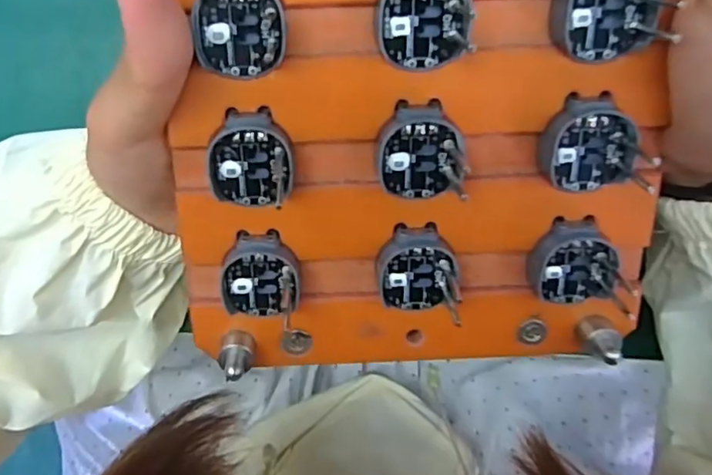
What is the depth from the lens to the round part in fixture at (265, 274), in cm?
18.9
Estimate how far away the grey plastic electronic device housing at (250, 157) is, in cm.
17.7
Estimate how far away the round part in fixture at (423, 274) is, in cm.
18.9
